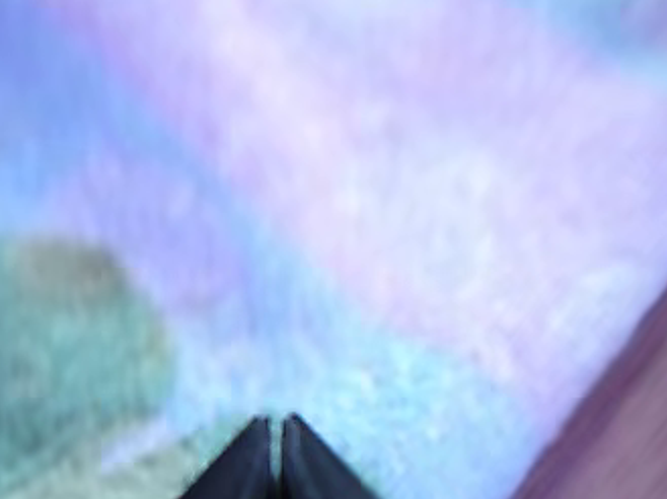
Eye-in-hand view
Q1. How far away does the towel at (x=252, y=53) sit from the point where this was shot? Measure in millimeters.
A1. about 169 mm

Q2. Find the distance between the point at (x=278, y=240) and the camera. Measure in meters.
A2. about 0.158 m

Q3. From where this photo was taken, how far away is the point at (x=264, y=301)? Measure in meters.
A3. about 0.153 m

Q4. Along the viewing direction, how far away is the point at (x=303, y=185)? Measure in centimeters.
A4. about 16.3 cm

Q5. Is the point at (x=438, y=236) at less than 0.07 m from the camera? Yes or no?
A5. no

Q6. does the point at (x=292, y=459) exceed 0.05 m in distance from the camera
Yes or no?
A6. yes

